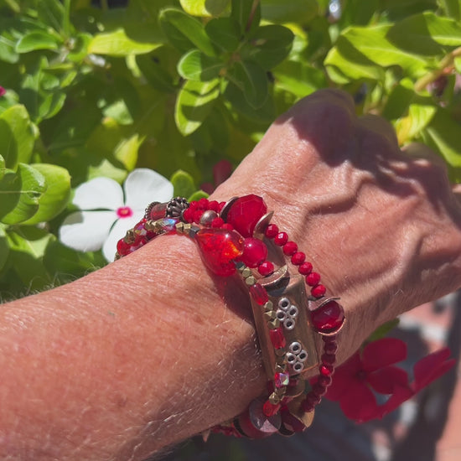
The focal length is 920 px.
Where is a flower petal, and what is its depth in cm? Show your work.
Pixel: (86, 230)
Edges: (59, 239), (116, 219)
Apparent size = sqrt((116 - 59)**2 + (239 - 219)**2) = 60 px
Physical size ~ 2.0 cm
Distance from the camera = focal length * physical size / apparent size = 920 * 2.0 / 60 = 30.7 cm
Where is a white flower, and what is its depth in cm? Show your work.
Pixel: (111, 209)
Edges: (63, 242), (162, 176)
Apparent size = sqrt((162 - 63)**2 + (242 - 176)**2) = 119 px
Physical size ~ 4.1 cm
Distance from the camera = focal length * physical size / apparent size = 920 * 4.1 / 119 = 31.7 cm
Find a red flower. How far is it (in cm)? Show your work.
Pixel: (382, 378)
Edges: (328, 398), (449, 353)
Apparent size = sqrt((449 - 328)**2 + (398 - 353)**2) = 129 px
Physical size ~ 4.8 cm
Distance from the camera = focal length * physical size / apparent size = 920 * 4.8 / 129 = 34.2 cm
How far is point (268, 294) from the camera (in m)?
0.271
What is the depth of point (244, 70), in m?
0.318
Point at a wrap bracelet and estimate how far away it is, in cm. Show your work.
Pixel: (271, 300)
Edges: (204, 199), (312, 419)
Apparent size = sqrt((312 - 204)**2 + (419 - 199)**2) = 245 px
Physical size ~ 7.4 cm
Distance from the camera = focal length * physical size / apparent size = 920 * 7.4 / 245 = 27.8 cm
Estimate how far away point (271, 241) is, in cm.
28.9
